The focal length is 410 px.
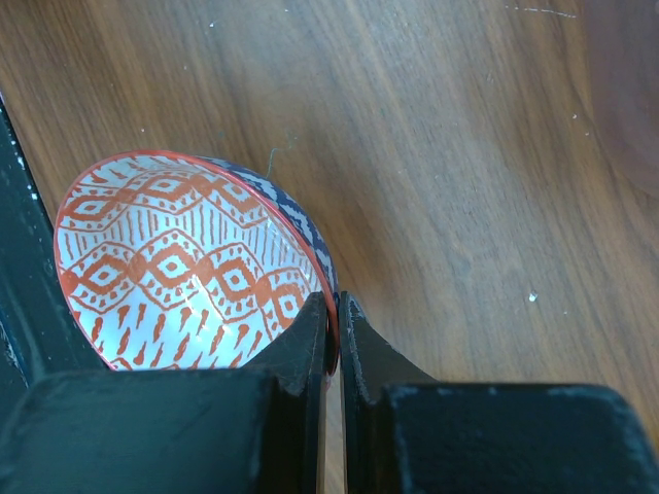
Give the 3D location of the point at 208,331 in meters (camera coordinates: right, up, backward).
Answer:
(-0.062, -0.038, -0.196)

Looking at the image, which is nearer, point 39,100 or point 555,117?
point 555,117

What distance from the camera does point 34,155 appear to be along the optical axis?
27.1 cm

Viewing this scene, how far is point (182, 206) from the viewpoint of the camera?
0.568ft

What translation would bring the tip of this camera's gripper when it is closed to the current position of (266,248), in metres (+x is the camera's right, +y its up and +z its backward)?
(-0.031, 0.020, -0.032)

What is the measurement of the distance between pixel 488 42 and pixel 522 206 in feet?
0.308

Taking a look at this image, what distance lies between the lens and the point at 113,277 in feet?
0.577

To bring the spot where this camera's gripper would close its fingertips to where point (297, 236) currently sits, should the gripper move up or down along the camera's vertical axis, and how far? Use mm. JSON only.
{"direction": "up", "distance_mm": 23}

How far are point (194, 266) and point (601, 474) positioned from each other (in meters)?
0.186

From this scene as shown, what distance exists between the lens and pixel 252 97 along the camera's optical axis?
0.808 feet

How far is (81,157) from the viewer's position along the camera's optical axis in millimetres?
266

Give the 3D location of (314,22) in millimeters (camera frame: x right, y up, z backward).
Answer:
(-14, 136, -236)

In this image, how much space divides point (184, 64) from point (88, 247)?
145mm

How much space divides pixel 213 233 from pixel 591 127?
21.1 cm

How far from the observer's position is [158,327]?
18.9cm

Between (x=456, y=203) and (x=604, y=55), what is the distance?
0.362ft

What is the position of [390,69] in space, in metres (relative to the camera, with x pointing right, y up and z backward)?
(0.031, 0.107, -0.234)

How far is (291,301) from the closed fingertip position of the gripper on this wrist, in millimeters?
39

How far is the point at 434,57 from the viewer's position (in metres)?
0.230

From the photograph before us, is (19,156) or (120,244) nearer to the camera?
(120,244)

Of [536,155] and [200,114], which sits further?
[200,114]

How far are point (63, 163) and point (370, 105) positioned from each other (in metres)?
0.207

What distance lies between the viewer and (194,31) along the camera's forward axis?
0.246 m

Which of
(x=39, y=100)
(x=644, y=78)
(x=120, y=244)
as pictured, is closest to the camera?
(x=120, y=244)

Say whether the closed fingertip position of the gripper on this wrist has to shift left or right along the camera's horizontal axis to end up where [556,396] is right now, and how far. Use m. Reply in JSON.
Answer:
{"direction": "right", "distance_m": 0.019}

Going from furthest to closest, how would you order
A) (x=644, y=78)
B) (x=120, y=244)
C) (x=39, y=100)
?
(x=39, y=100), (x=644, y=78), (x=120, y=244)

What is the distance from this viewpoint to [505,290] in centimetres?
24.1
